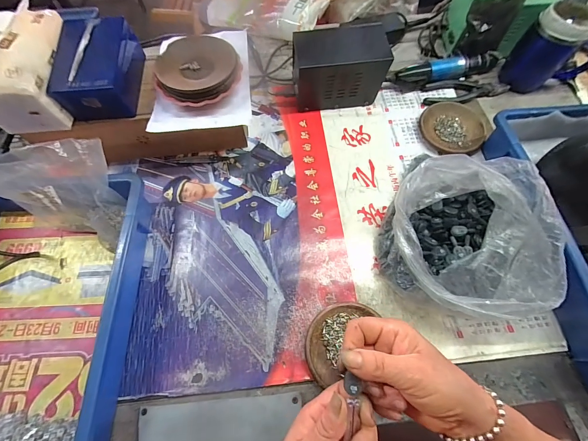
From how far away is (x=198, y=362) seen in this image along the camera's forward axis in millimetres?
377

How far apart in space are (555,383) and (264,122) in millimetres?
584

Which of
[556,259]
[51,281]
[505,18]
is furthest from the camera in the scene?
[505,18]

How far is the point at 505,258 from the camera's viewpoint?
0.358m

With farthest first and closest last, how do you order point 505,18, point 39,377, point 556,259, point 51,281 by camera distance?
point 505,18
point 51,281
point 39,377
point 556,259

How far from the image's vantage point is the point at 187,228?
1.490 ft

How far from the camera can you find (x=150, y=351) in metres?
0.380

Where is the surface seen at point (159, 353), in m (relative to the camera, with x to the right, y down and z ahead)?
(-0.185, 0.183, 0.380)

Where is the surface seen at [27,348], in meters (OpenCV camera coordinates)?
(-0.368, 0.175, 0.376)

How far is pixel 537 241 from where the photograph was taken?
34.5cm

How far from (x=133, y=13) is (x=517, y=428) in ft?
7.191

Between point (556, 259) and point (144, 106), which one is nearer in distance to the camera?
point (556, 259)

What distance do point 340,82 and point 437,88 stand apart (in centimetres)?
21.8

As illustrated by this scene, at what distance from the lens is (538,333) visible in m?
0.388

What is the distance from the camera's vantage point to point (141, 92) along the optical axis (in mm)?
434

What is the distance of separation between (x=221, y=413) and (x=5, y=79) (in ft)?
1.605

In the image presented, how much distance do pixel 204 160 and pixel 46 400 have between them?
1.322ft

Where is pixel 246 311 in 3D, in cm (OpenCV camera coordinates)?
(-6.9, 13.2, 40.2)

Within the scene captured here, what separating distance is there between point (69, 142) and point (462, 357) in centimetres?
57.5

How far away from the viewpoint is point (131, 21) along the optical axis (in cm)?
159.0

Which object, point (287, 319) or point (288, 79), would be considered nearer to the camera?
point (287, 319)

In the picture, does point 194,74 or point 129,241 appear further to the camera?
point 194,74

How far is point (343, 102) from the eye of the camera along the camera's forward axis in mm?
529
